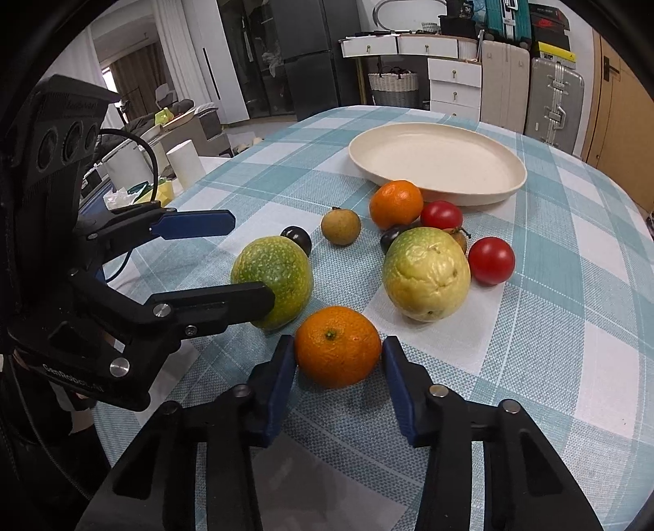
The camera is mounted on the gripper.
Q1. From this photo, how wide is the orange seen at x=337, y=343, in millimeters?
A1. About 39 mm.

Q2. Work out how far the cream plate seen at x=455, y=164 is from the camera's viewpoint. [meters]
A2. About 0.263 m.

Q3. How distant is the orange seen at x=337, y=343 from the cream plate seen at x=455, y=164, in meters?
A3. About 0.275 m.

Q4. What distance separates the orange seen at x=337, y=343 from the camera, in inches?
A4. About 4.2 in.

